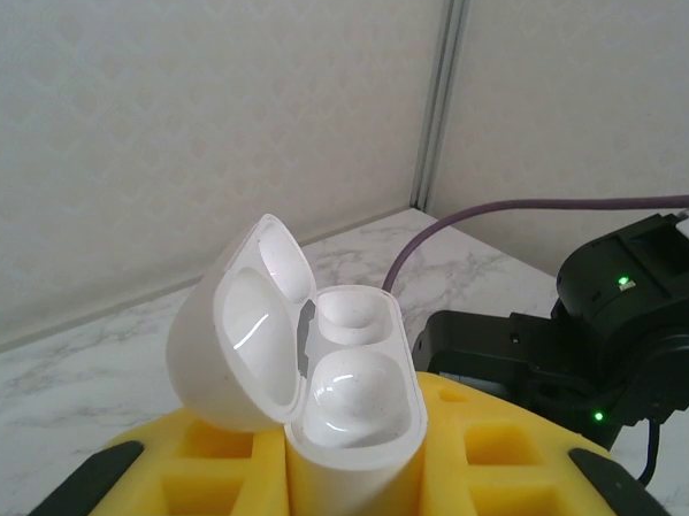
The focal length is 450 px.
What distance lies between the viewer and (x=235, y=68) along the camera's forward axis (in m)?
0.59

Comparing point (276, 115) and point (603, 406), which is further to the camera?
point (276, 115)

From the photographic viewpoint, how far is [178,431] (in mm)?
66

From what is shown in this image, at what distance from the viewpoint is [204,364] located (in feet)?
0.19

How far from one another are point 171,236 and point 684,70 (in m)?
0.75

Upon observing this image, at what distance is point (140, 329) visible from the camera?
22.56 inches

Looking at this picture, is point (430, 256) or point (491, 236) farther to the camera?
point (491, 236)

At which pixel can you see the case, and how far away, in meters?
[330, 387], 0.072 meters

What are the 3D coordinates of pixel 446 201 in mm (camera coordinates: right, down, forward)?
(225, -123, 986)

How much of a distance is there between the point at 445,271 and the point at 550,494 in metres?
0.72

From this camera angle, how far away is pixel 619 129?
69.4 centimetres

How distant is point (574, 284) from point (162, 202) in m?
0.53

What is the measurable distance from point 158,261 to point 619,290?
59.1cm

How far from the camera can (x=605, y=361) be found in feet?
0.70

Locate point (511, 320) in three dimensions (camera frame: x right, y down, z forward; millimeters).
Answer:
(101, 38, 271)

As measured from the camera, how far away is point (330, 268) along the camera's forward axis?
73.7 centimetres

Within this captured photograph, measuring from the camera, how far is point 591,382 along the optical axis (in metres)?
0.23

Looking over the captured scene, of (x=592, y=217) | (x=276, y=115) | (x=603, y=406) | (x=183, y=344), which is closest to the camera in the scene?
(x=183, y=344)
